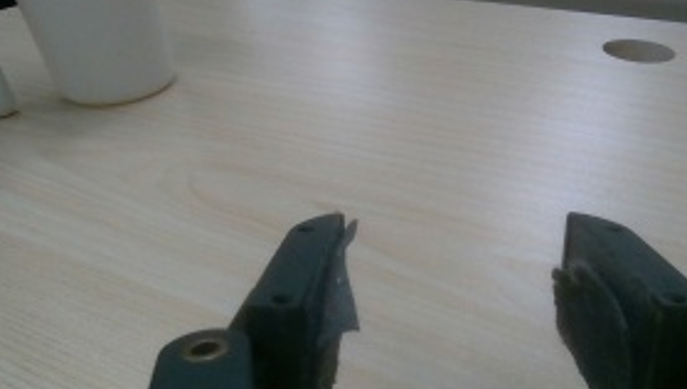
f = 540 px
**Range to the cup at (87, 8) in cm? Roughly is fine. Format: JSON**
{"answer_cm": 31}

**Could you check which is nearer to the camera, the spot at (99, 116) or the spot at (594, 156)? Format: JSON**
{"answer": "spot at (594, 156)"}

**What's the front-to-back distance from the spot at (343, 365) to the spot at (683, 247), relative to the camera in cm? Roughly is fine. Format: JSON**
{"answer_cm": 3}

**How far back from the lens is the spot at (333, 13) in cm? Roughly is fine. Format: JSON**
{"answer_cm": 48}

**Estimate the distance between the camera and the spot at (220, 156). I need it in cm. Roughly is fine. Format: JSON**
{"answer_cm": 28}

